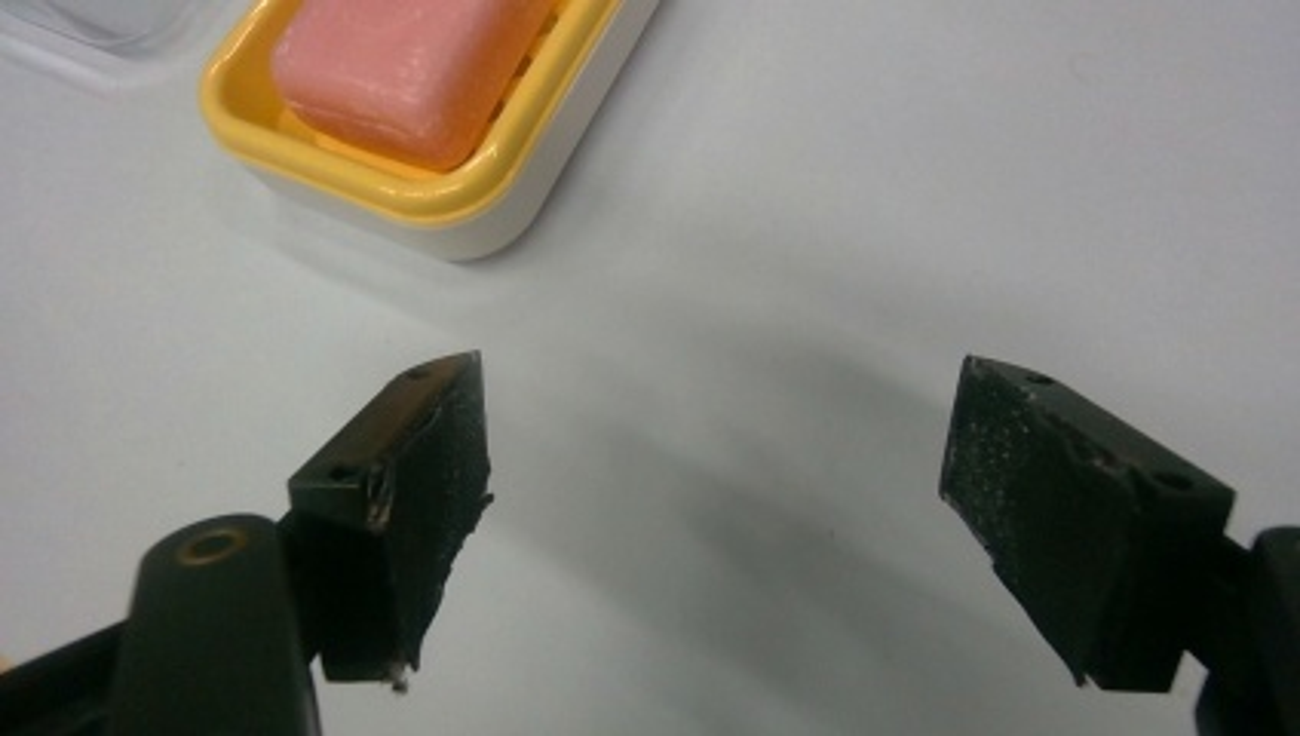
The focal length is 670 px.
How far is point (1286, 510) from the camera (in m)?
0.15
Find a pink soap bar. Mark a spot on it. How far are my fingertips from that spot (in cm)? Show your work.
Where the fingertips would meet: pixel (701, 406), depth ~ 11.2 cm
Pink soap bar: pixel (390, 69), depth ~ 16.2 cm
Forward = object depth - fingertip depth = 16.2 - 11.2 = 5.0 cm
Right of the fingertips ~ -7.2 cm
Down from the fingertips ~ -7.9 cm
Distance = sqrt(forward**2 + right**2 + down**2) = sqrt(5.0**2 + (-7.2)**2 + (-7.9)**2) = 11.8 cm
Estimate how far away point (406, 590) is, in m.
0.07
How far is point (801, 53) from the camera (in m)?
0.20
